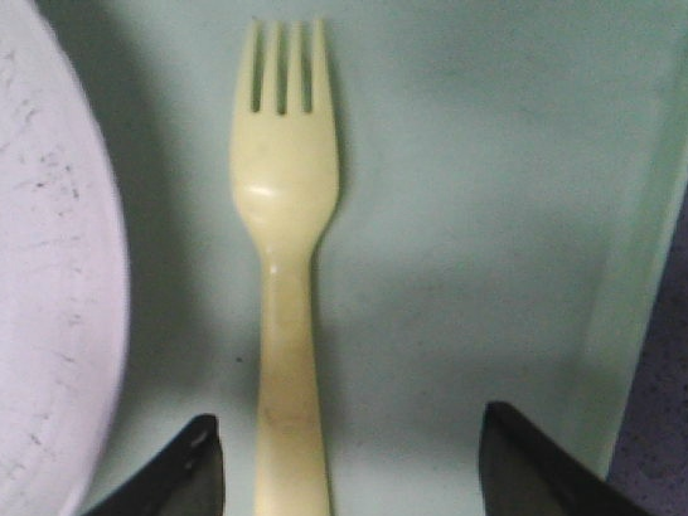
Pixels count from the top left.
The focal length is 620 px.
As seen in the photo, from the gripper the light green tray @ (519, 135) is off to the right.
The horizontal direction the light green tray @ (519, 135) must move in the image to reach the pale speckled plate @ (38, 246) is left.
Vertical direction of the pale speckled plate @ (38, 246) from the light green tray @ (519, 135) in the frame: down
